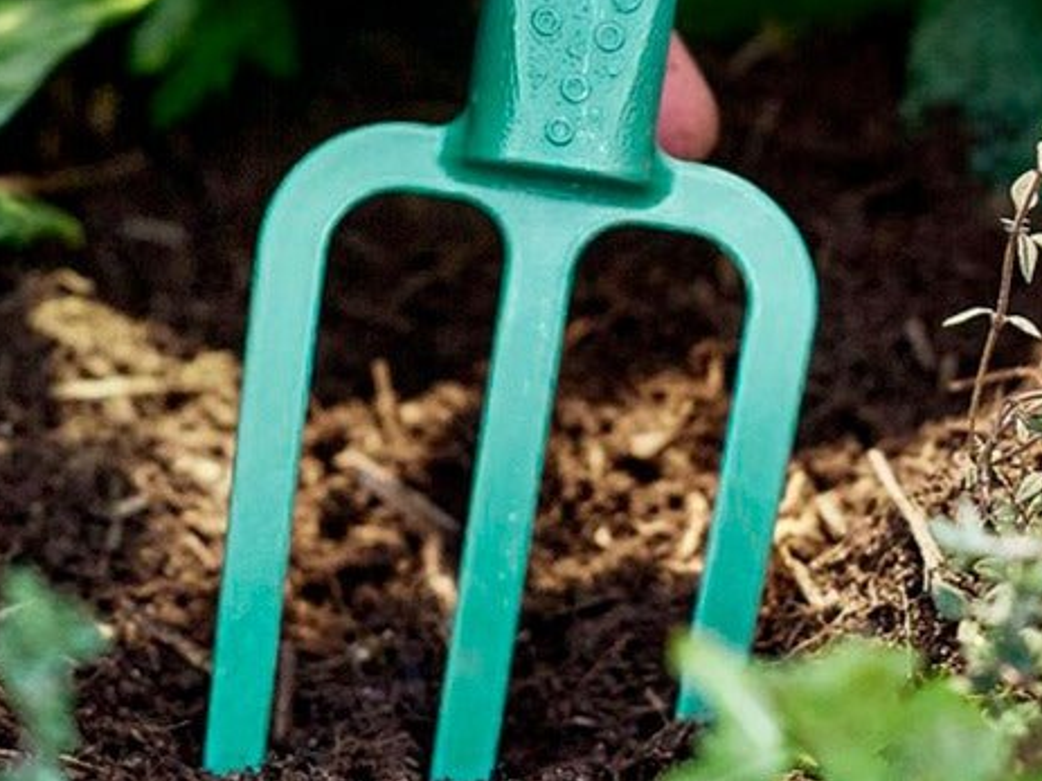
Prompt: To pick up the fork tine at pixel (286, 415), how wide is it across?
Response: 0.3 inches.

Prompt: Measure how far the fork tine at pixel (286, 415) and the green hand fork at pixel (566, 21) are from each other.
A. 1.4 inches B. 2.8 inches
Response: B. 2.8 inches

